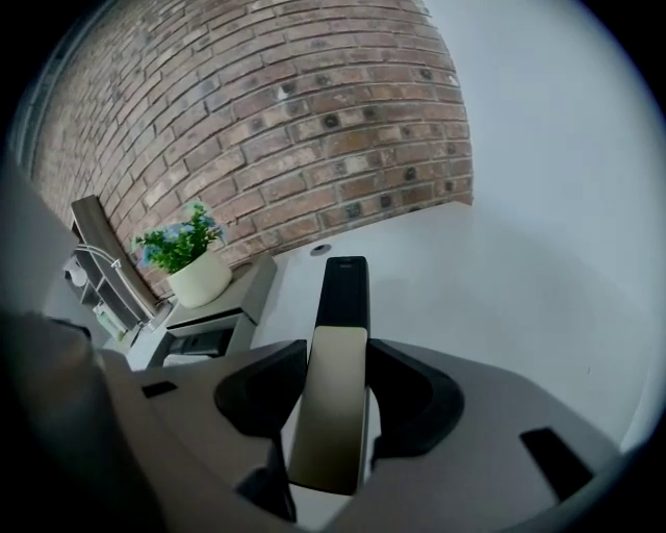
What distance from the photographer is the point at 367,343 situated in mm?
97

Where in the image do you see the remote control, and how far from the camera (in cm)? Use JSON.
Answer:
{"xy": [343, 296], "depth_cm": 11.8}

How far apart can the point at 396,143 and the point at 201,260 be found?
0.52m

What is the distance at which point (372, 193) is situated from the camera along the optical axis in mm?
410

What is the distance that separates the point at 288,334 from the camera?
0.21 meters

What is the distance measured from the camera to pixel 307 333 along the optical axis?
20.4 centimetres

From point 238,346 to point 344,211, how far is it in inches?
15.39

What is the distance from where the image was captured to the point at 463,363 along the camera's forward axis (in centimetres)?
5.1

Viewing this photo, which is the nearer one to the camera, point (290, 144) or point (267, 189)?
point (290, 144)

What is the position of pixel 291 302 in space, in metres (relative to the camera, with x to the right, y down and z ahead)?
(-0.079, 0.066, 0.268)

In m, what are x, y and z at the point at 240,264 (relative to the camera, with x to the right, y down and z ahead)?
(-0.231, 0.000, 0.347)

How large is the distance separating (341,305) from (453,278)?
19.4 centimetres

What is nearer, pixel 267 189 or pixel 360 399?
pixel 360 399

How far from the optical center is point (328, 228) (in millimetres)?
448

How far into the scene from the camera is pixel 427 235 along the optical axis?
320 mm

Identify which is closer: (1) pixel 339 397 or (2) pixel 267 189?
(1) pixel 339 397

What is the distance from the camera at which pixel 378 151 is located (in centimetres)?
35.4
